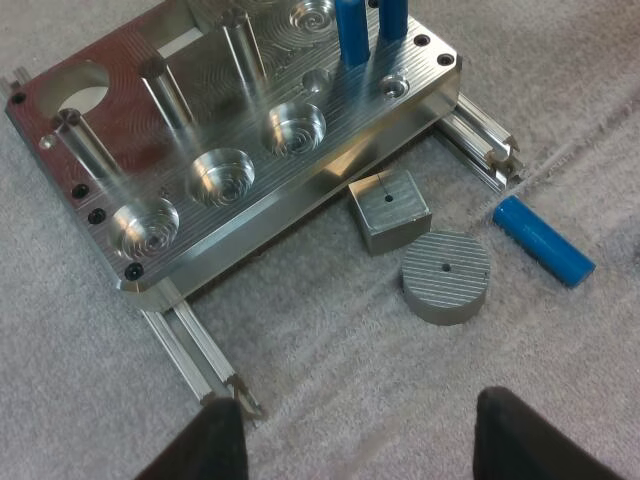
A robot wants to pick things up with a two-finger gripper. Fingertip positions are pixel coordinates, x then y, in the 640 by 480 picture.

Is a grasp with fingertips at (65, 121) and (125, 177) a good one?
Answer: Yes

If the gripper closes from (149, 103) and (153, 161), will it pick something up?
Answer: No

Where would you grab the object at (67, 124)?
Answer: [[45, 160], [136, 147]]

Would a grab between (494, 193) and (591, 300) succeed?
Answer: Yes

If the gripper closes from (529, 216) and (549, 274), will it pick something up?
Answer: No

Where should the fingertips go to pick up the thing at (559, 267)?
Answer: [[514, 263], [563, 225]]

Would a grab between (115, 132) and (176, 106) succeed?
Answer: No

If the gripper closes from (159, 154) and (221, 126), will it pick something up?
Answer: No

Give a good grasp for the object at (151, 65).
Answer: [[141, 118], [201, 90]]

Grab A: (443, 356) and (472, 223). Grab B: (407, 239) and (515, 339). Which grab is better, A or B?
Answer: A

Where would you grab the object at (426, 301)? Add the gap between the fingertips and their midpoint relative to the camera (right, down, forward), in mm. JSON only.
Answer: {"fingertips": [[384, 276], [504, 291]], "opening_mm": 70, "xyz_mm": [66, 19, 361]}

